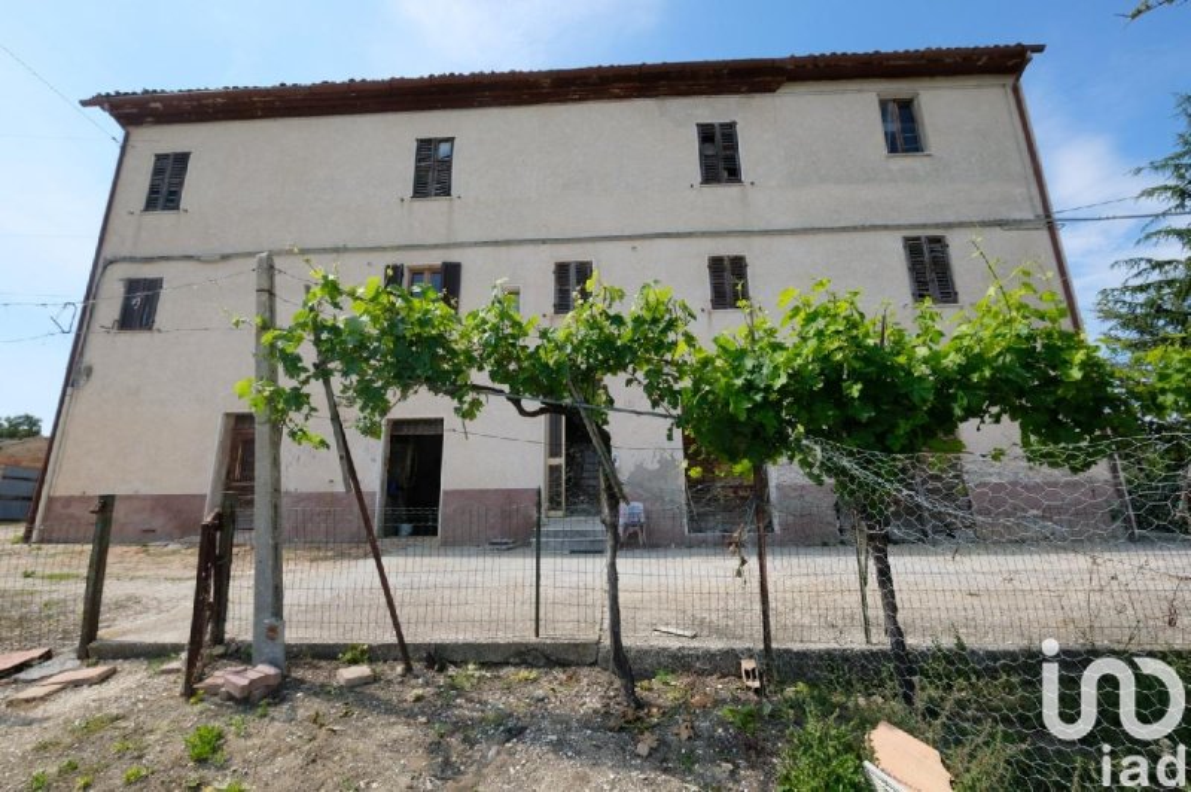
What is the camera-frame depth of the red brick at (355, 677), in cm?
399.8
